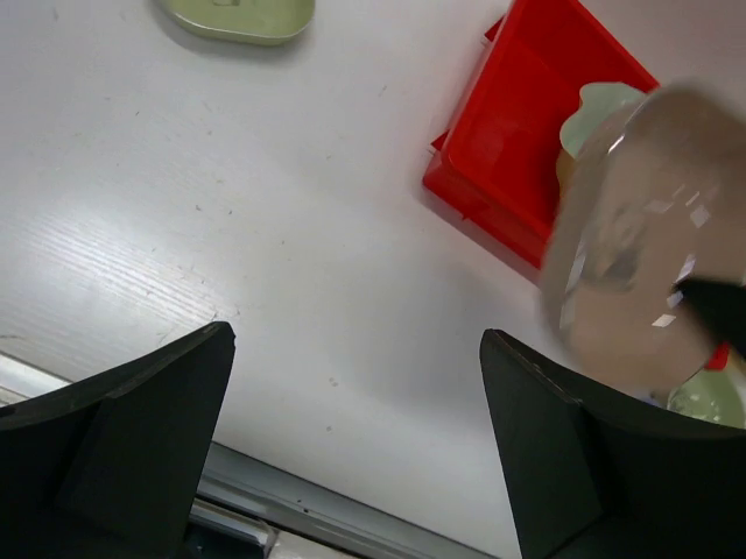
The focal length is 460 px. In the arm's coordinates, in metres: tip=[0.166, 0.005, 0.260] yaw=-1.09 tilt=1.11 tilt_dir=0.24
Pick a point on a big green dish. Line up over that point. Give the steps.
Big green dish: at (260, 22)
Spot straight below the gripper: (233, 351)
Gap right in the picture ≈ 0.004 m
Gap up in the picture ≈ 0.299 m
Picture right, in the arm's axes = (cos(yaw), sin(yaw)) = (cos(-1.09), sin(-1.09)) = (0.462, -0.887)
Picture up, in the arm's axes = (-sin(yaw), cos(yaw)) = (0.887, 0.462)
Move = gap right * picture right + gap up * picture up = 0.004 * (0.462, -0.887) + 0.299 * (0.887, 0.462) = (0.267, 0.135) m
Goal = tip + move = (0.166, 0.005) + (0.267, 0.135) = (0.433, 0.140) m
Length of the move = sqrt(0.267^2 + 0.135^2) = 0.299 m
Lined up already (within 0.02 m)? 0.299 >= 0.02, so no
